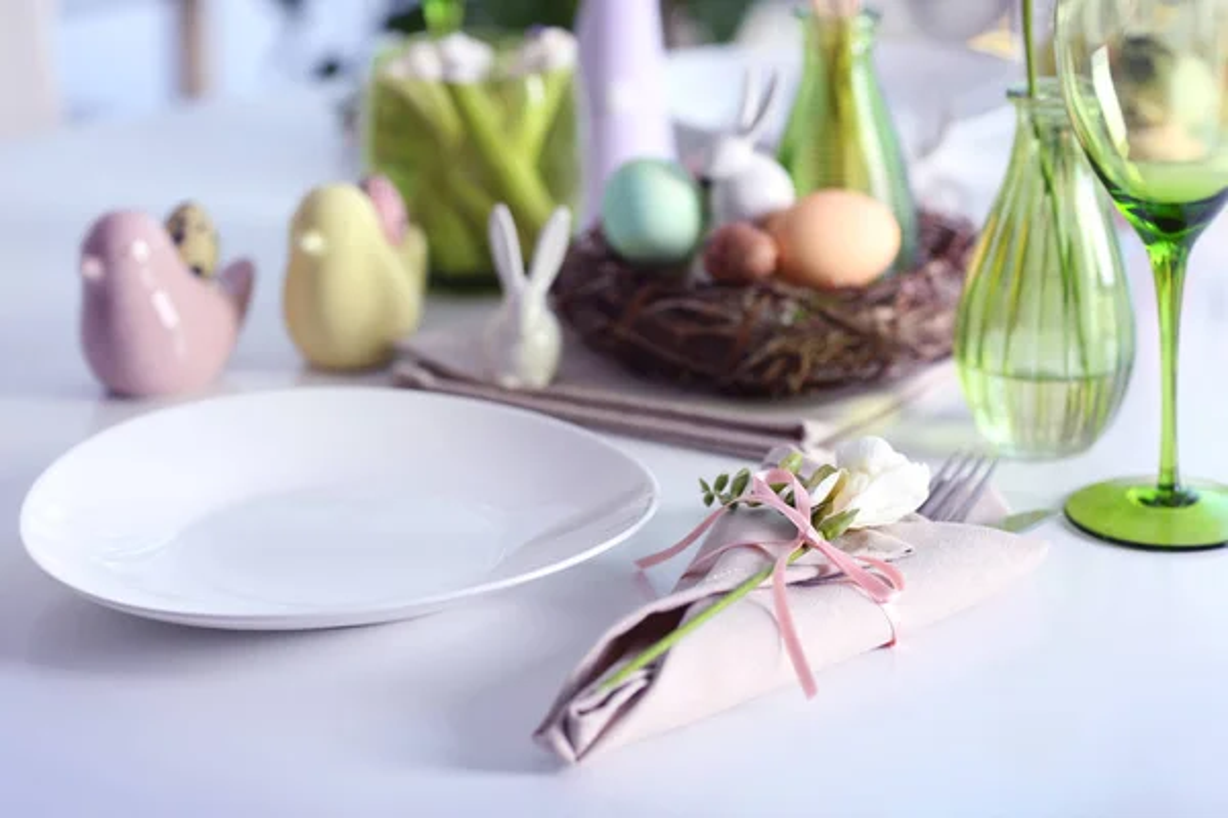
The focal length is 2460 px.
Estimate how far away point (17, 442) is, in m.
1.14
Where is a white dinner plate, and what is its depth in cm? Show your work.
Pixel: (328, 510)
Edges: (21, 522), (653, 491)
Size in pixels = sqrt((653 - 21)**2 + (522 - 491)**2) = 633 px
Real size ~ 26.4 cm
Depth = focal length * real size / size in pixels = 2460 * 26.4 / 633 = 102.6 cm
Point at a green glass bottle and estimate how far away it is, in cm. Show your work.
Pixel: (1044, 297)
Edges: (1044, 457), (1048, 80)
Size in pixels = sqrt((1048 - 1044)**2 + (457 - 80)**2) = 377 px
Real size ~ 16.2 cm
Depth = focal length * real size / size in pixels = 2460 * 16.2 / 377 = 105.7 cm
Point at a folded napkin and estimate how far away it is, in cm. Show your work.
Pixel: (651, 399)
Edges: (393, 371), (938, 383)
Size in pixels = sqrt((938 - 393)**2 + (383 - 371)**2) = 545 px
Real size ~ 25.3 cm
Depth = focal length * real size / size in pixels = 2460 * 25.3 / 545 = 114.2 cm
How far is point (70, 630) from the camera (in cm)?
93.9
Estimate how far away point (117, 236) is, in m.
1.15
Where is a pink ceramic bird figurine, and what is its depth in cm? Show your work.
Pixel: (154, 309)
Edges: (93, 225), (209, 381)
Size in pixels = sqrt((209 - 93)**2 + (381 - 225)**2) = 194 px
Real size ~ 9.2 cm
Depth = focal length * real size / size in pixels = 2460 * 9.2 / 194 = 116.7 cm
